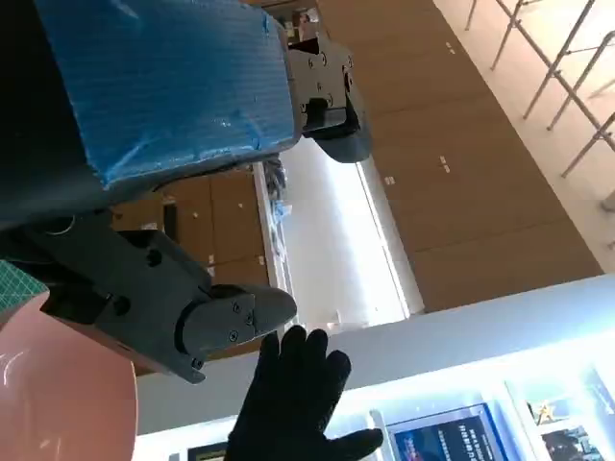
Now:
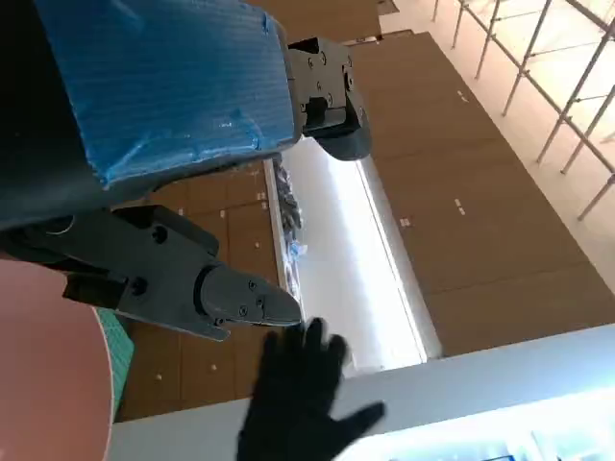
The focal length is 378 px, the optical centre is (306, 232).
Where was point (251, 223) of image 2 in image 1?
[234, 183]
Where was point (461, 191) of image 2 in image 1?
[447, 147]
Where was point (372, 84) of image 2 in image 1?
[358, 36]
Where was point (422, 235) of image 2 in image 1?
[407, 194]
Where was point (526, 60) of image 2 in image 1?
[518, 8]
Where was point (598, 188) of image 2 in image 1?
[582, 145]
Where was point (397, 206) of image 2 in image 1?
[382, 165]
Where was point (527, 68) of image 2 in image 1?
[518, 18]
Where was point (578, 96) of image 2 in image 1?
[569, 48]
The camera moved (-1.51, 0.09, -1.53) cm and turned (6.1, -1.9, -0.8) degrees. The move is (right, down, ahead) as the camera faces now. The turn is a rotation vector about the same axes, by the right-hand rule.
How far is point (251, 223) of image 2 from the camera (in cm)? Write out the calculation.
In image 1: (234, 183)
Lens distortion: small
Corrected for the turn = (234, 183) rotated by (-6.1, 1.9, 0.8) degrees = (248, 223)
Disparity in x = 248 - 251 = -3 px, too small to triangulate
Estimated depth ~ 201.6 cm
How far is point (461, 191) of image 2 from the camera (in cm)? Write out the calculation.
In image 1: (447, 147)
Lens distortion: small
Corrected for the turn = (447, 147) rotated by (-6.1, 1.9, 0.8) degrees = (460, 190)
Disparity in x = 460 - 461 = -1 px, too small to triangulate
Estimated depth ~ 198.5 cm
